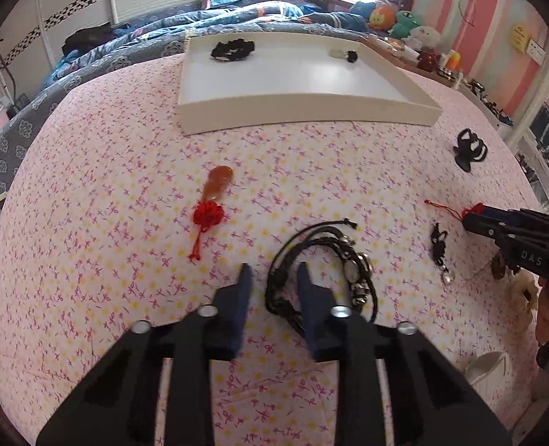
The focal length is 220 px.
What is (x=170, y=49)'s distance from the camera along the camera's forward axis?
16.93 inches

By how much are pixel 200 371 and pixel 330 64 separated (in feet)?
1.298

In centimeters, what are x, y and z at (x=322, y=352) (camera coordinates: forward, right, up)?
(6.5, 1.6, -4.4)

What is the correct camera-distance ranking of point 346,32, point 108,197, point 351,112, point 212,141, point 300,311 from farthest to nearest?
point 346,32, point 351,112, point 212,141, point 108,197, point 300,311

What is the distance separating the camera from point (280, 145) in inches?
7.12

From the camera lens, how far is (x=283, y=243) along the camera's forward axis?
140 millimetres

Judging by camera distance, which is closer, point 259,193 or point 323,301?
point 323,301

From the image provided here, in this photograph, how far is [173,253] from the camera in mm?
129

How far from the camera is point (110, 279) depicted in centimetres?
11.5

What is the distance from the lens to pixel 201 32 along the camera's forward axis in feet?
1.467

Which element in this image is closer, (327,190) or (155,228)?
(155,228)

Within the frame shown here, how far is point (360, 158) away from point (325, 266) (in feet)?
0.355

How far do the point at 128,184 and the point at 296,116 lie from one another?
0.160 metres

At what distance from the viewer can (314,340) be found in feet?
0.225

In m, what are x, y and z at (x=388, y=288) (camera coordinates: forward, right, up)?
(0.131, 0.077, -0.045)

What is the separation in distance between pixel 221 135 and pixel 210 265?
0.114 m

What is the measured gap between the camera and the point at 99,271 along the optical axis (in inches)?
4.54

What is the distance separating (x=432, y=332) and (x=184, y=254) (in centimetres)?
18.2

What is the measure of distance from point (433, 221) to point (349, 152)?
101mm

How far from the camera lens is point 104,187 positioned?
14.5cm

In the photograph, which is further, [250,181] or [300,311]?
[250,181]

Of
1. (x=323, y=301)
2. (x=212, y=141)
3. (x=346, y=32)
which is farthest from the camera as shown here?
(x=346, y=32)

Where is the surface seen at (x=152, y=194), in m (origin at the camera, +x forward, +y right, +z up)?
(0.147, -0.091, 0.020)
